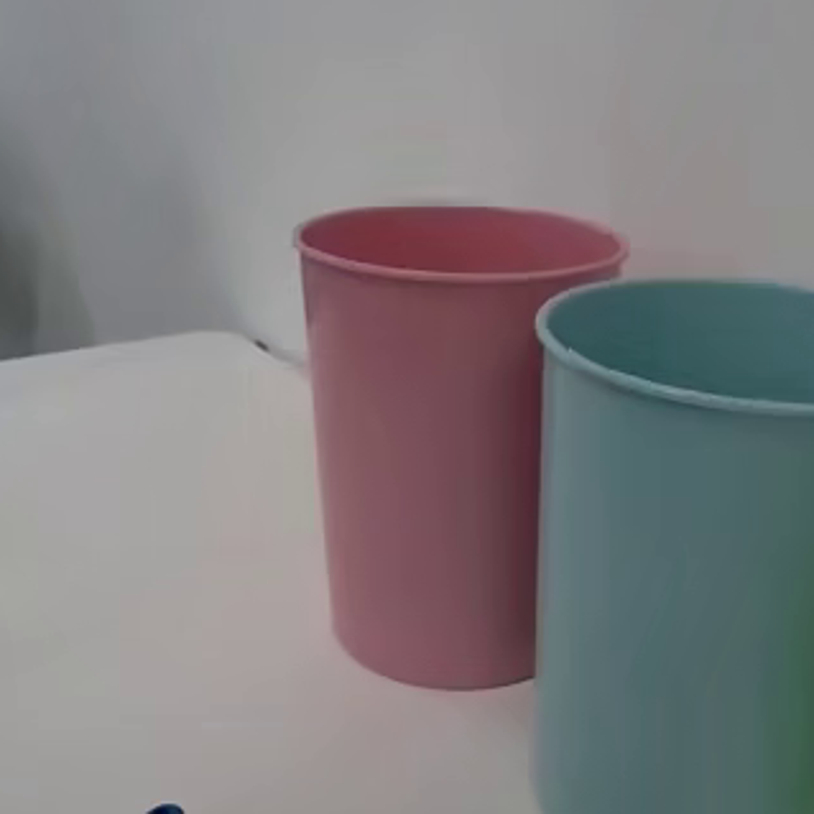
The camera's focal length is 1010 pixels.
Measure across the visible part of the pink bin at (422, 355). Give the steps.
Actual span ≈ 26.3 cm
Opposite edges: (441, 684), (463, 208)
Apparent span = √((463 − 441)² + (684 − 208)²) = 477 px
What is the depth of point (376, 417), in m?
0.471
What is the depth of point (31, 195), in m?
1.505
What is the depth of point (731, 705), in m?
0.370
